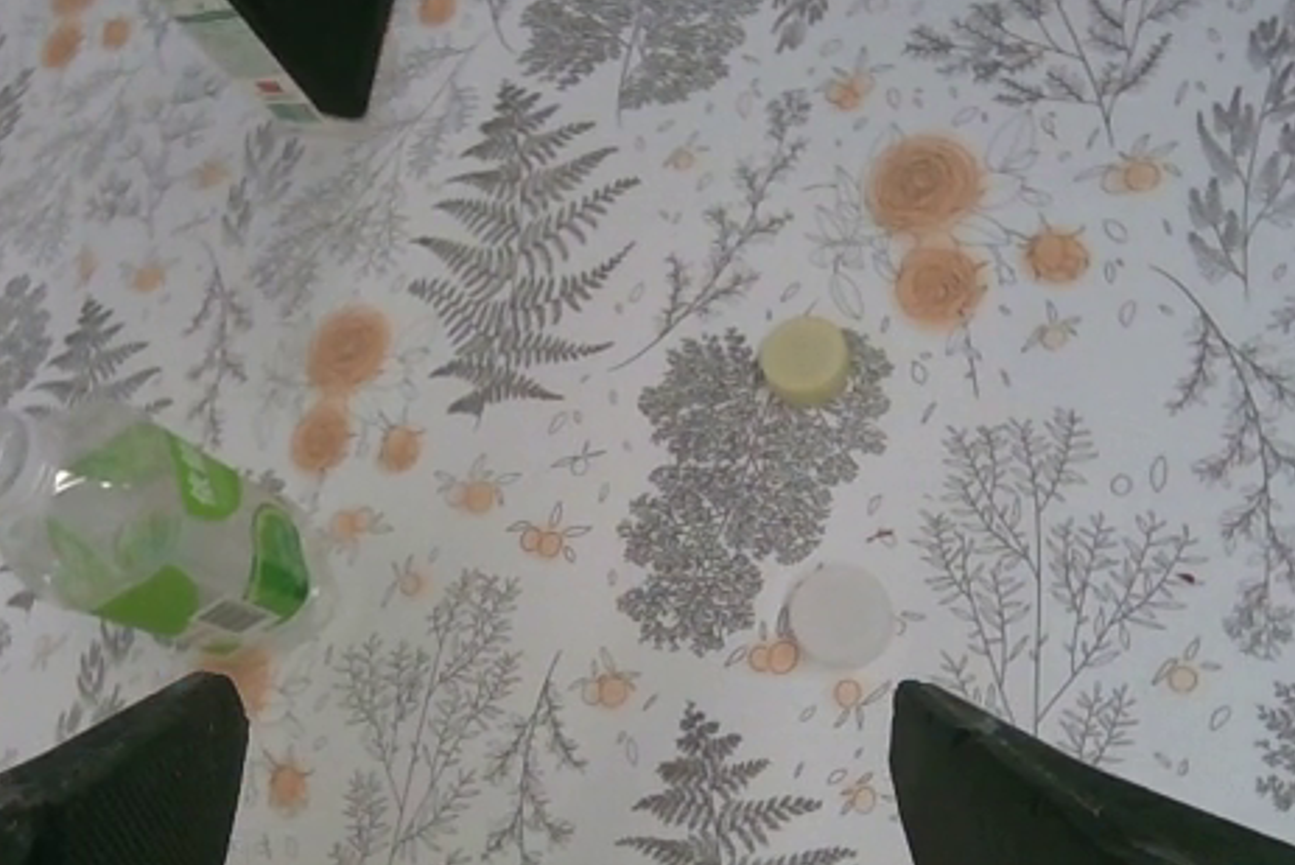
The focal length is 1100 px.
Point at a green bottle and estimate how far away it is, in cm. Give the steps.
Location: (124, 524)
Edge pixels: (96, 613), (156, 427)
Apparent size = √((156 − 96)² + (613 − 427)²) = 195 px
True size ≈ 6.3 cm
Distance = focal length × true size / apparent size = 1100 × 6.3 / 195 = 35.5 cm
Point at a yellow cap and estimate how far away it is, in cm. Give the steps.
Location: (806, 348)
Edge pixels: (759, 361), (848, 361)
Apparent size = 848 − 759 = 89 px
True size ≈ 3.1 cm
Distance = focal length × true size / apparent size = 1100 × 3.1 / 89 = 38.3 cm
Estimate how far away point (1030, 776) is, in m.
0.105
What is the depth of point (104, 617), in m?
0.359
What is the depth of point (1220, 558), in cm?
32.6
